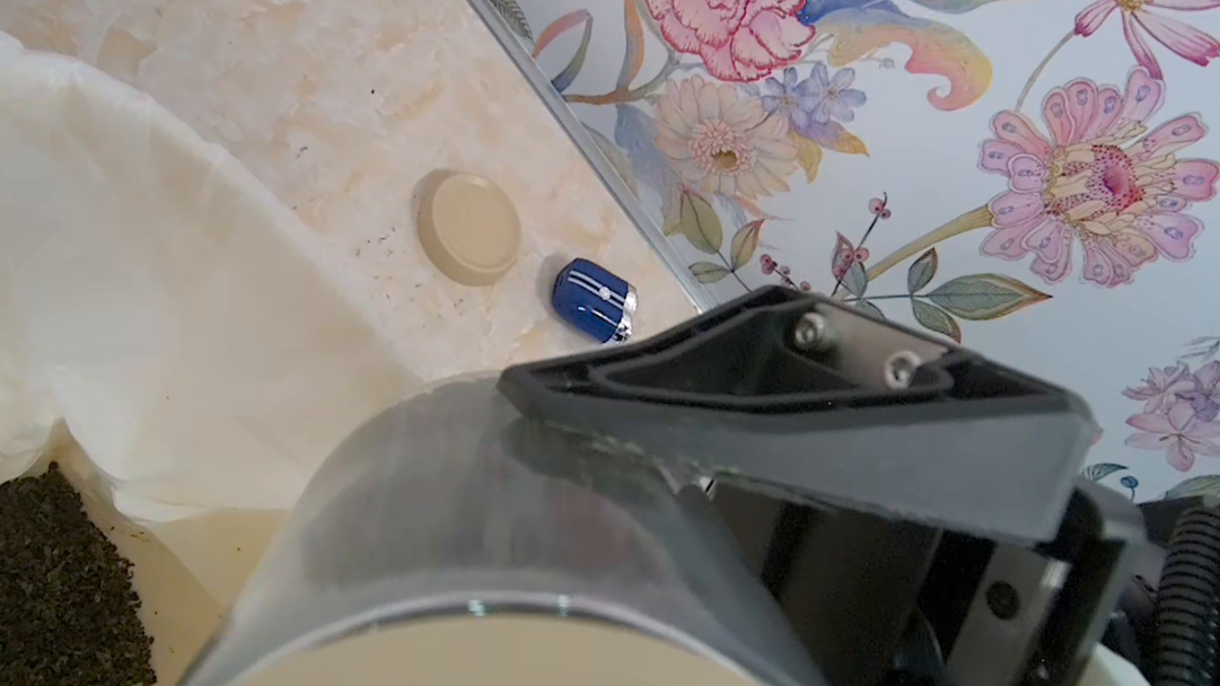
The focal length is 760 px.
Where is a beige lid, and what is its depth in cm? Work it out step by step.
Pixel: (470, 221)
Edge pixels: (469, 174), (469, 284)
Apparent size = 284 - 174 = 110 px
Actual size ≈ 9.1 cm
Distance = focal length · actual size / apparent size = 760 · 9.1 / 110 = 62.9 cm
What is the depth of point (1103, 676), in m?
0.12
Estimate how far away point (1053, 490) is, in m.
0.10
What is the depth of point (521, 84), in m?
0.68
